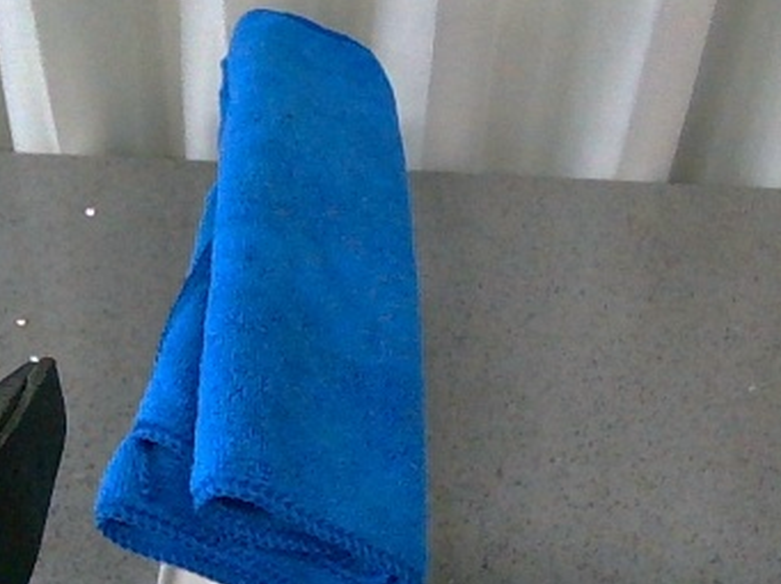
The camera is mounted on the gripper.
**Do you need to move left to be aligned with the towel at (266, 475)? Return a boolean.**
true

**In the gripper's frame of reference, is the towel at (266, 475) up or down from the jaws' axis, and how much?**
Shift 13.4 cm down.

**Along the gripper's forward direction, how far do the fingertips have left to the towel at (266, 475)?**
That'd be 11.7 cm.

